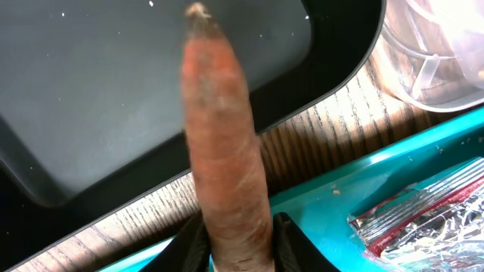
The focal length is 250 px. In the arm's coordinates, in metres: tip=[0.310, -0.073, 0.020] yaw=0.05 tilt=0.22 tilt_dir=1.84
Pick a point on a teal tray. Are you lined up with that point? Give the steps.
Teal tray: pixel (342, 193)
Spot straight below the gripper: (240, 223)
Error right in the picture ≈ 0.047 m
Error up in the picture ≈ 0.001 m
Picture right, in the arm's axes = (cos(yaw), sin(yaw)) = (cos(0.05), sin(0.05)) = (0.999, 0.050)
Picture up, in the arm's axes = (-sin(yaw), cos(yaw)) = (-0.050, 0.999)
Move = error right × picture right + error up × picture up = 0.047 × (0.999, 0.050) + 0.001 × (-0.050, 0.999) = (0.047, 0.003) m
Goal = tip + move = (0.310, -0.073) + (0.047, 0.003) = (0.357, -0.070) m
Length of the move = √(0.047² + 0.003²) = 0.047 m
Lined up (within 0.02 m)? 0.047 ≥ 0.02, so no
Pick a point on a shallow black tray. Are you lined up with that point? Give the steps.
Shallow black tray: pixel (345, 21)
Spot straight below the gripper: (240, 223)
Error right in the picture ≈ 0.034 m
Error up in the picture ≈ 0.073 m
Picture right, in the arm's axes = (cos(yaw), sin(yaw)) = (cos(0.05), sin(0.05)) = (0.999, 0.050)
Picture up, in the arm's axes = (-sin(yaw), cos(yaw)) = (-0.050, 0.999)
Move = error right × picture right + error up × picture up = 0.034 × (0.999, 0.050) + 0.073 × (-0.050, 0.999) = (0.030, 0.075) m
Goal = tip + move = (0.310, -0.073) + (0.030, 0.075) = (0.340, 0.002) m
Length of the move = √(0.030² + 0.075²) = 0.081 m
Lined up (within 0.02 m)? 0.081 ≥ 0.02, so no
